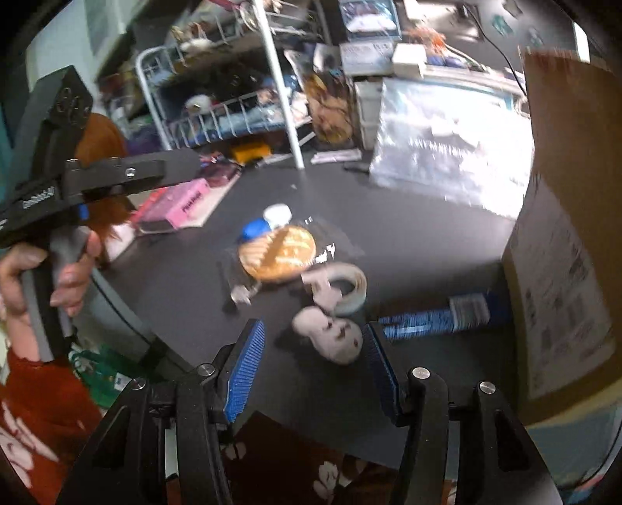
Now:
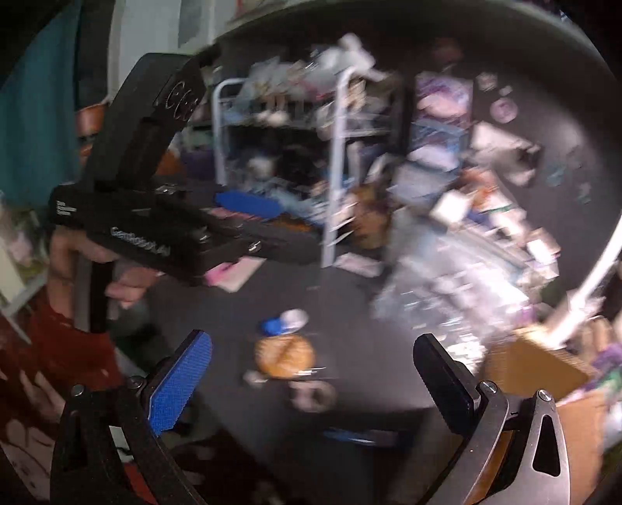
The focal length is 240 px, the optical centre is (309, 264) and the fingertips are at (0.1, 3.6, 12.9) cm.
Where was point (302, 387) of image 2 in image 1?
[318, 279]
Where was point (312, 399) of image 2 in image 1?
[339, 292]
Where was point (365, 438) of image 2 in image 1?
[450, 317]
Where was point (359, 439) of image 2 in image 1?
[442, 324]
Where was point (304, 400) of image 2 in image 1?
[329, 296]
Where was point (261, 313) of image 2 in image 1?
[239, 227]
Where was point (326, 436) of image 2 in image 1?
[389, 336]
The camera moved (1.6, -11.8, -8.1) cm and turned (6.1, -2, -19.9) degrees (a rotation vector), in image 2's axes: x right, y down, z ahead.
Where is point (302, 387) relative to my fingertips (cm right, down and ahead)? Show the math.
Match in image 1: (318, 279)
Lens distortion: too large to triangulate
Estimated depth ≈ 26.7 cm
Right of the camera ≈ -0.9 cm
Down from the camera ≈ 15.0 cm
From the fingertips = (right, down, depth) − fingertips = (-0.9, 15.0, 26.7) − (0.1, 3.6, 12.9) = (-1.0, 11.4, 13.8) cm
Is that point where the fingertips would close? no
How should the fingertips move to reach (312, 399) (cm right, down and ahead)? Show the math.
Match in image 1: (339, 292)
Lens distortion: too large to triangulate
Estimated depth ≈ 26.1 cm
Right of the camera ≈ 0.3 cm
Down from the camera ≈ 16.6 cm
From the fingertips = (right, down, depth) − fingertips = (0.3, 16.6, 26.1) − (0.1, 3.6, 12.9) = (0.2, 13.0, 13.2) cm
Is that point where the fingertips would close? no
